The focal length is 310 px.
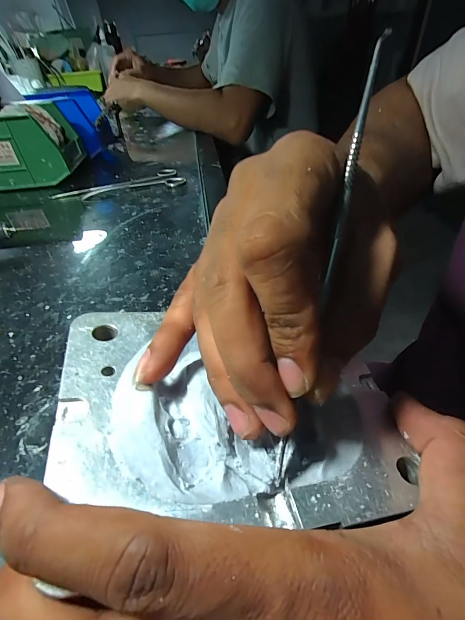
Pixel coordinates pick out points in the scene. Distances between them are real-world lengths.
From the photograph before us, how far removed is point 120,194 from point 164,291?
0.237 metres

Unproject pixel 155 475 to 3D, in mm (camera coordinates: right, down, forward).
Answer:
(-25, 54, 95)

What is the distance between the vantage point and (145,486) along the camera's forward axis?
0.093 m

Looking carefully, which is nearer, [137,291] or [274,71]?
[137,291]

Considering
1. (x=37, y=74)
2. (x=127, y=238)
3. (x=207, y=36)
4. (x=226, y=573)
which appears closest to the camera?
(x=226, y=573)

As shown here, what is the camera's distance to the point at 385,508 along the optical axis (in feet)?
0.330

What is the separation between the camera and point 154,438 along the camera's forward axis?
101 millimetres

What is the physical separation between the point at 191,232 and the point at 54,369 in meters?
0.194

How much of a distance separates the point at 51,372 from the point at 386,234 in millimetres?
201

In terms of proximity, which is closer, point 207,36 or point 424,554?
point 424,554

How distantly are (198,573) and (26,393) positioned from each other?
170mm

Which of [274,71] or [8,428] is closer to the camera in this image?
[8,428]

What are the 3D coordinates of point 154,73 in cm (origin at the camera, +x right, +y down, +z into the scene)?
(-21.9, -64.5, 94.8)

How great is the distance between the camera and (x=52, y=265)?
0.995ft

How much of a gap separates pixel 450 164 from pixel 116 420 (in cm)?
30.9

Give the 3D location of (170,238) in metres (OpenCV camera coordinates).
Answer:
(-0.064, -0.070, 0.329)

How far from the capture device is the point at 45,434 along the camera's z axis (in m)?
0.162

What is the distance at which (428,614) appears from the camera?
0.212 feet

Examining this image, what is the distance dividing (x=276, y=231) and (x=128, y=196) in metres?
0.388

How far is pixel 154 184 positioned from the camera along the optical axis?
450 millimetres

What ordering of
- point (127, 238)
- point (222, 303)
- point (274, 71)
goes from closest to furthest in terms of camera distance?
point (222, 303), point (127, 238), point (274, 71)

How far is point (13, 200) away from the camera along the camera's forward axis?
480 mm

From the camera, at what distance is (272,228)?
84mm
